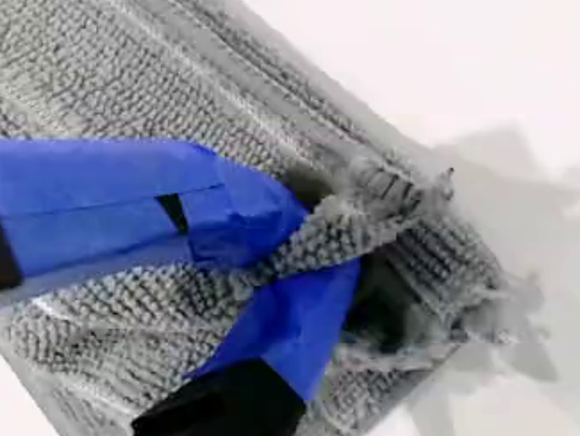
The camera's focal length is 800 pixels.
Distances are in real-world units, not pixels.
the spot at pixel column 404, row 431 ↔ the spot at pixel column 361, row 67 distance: 9 centimetres.
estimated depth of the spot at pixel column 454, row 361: 17 centimetres.
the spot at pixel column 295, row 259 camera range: 13 centimetres.
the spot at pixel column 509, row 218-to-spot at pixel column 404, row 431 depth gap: 3 centimetres.
